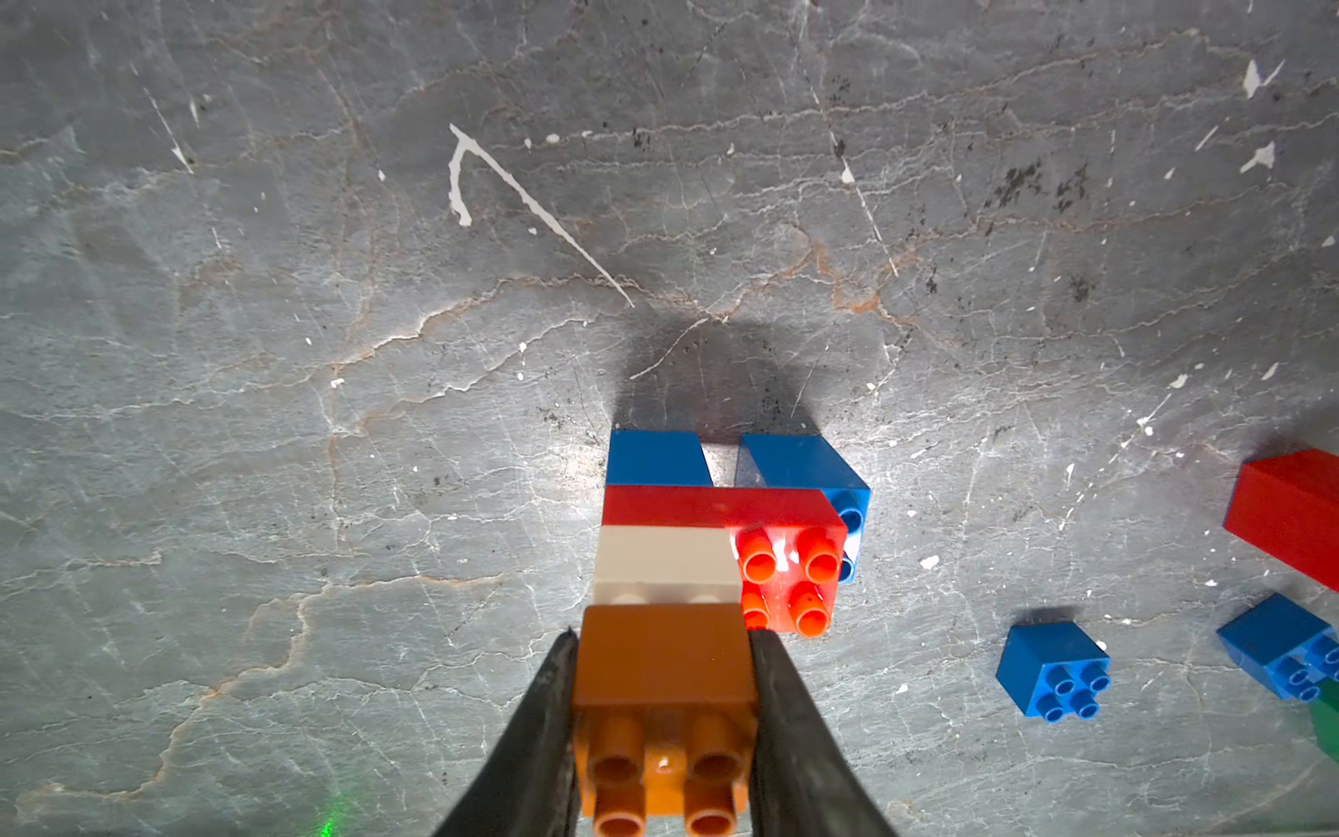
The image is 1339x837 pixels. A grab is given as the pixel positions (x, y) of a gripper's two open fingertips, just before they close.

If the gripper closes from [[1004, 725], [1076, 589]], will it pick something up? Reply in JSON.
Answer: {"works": true}

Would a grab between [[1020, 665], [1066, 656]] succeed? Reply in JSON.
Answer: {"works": false, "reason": "too_narrow"}

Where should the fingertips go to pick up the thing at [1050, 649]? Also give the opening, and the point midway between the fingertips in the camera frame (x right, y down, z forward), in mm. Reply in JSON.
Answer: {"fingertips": [[1019, 720], [1061, 593]], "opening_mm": 75, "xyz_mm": [172, 112, 218]}

